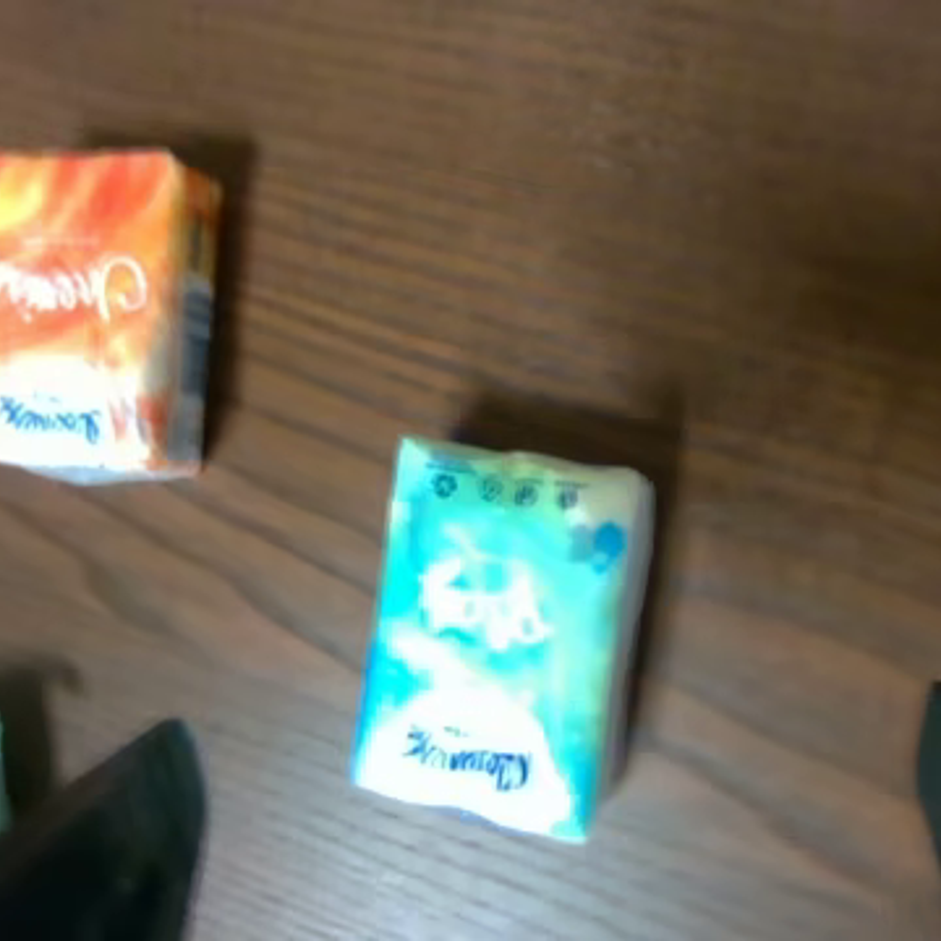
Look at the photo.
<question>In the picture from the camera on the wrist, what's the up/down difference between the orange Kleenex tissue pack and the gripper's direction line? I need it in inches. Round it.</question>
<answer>up: 1</answer>
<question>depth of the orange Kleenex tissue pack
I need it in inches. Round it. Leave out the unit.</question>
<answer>8</answer>
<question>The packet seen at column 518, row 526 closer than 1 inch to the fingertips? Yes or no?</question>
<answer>No.</answer>
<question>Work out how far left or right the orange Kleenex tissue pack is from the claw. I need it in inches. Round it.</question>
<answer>left: 4</answer>
